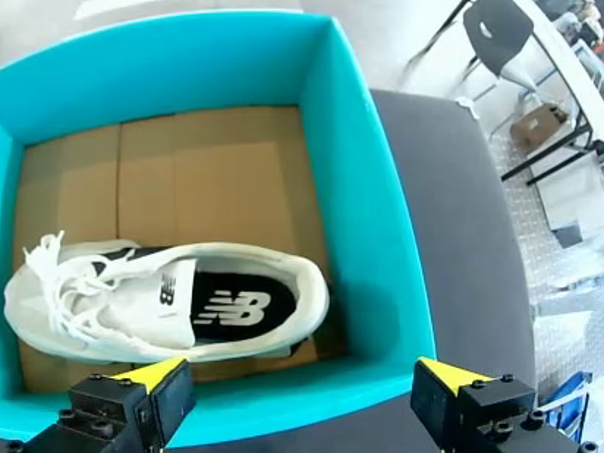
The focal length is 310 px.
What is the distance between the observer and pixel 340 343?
287mm

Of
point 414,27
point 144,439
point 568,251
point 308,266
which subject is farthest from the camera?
point 414,27

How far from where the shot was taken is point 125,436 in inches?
2.13

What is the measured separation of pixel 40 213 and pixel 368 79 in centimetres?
159.5

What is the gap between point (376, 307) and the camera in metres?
0.23

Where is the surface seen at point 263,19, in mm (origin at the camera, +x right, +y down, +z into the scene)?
(-33, -179, 221)

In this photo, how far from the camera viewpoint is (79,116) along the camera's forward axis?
0.854 ft

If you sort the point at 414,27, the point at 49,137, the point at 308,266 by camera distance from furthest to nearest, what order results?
the point at 414,27
the point at 49,137
the point at 308,266

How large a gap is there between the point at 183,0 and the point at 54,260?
194.8cm

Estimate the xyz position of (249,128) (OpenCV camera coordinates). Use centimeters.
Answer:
(-5.8, -11.0, 33.1)

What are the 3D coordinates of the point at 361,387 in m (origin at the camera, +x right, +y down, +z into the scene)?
(0.035, 0.094, 0.162)

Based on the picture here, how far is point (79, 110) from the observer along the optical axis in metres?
0.25

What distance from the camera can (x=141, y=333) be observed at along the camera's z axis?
16.5 cm

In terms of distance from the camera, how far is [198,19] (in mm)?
205

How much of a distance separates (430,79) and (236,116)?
1738 mm

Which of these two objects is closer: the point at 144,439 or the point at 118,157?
the point at 144,439

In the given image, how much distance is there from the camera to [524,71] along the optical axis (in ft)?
3.83

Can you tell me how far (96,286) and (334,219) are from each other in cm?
21.1

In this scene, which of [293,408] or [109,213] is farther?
[109,213]

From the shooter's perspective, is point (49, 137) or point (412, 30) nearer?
point (49, 137)

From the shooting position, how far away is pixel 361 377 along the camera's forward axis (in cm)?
18.8

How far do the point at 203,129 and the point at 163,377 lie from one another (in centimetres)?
28.7

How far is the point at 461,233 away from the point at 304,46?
29.6 centimetres
